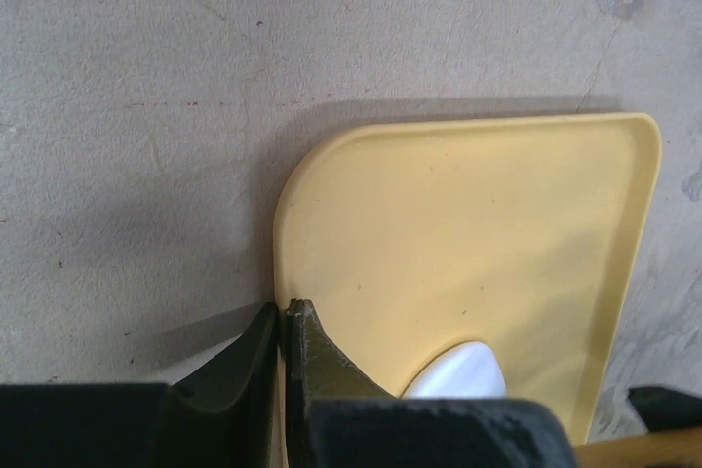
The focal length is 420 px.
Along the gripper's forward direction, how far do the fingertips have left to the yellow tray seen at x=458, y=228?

4.4 centimeters along the approach axis.

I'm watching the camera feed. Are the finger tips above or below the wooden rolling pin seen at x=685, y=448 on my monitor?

In the picture, the finger tips are above the wooden rolling pin seen at x=685, y=448.

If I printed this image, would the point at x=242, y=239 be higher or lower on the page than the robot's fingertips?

In the image, the point at x=242, y=239 appears higher than the robot's fingertips.

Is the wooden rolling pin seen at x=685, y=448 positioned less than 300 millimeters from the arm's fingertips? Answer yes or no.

Yes

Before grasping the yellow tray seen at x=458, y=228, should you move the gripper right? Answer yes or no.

Yes

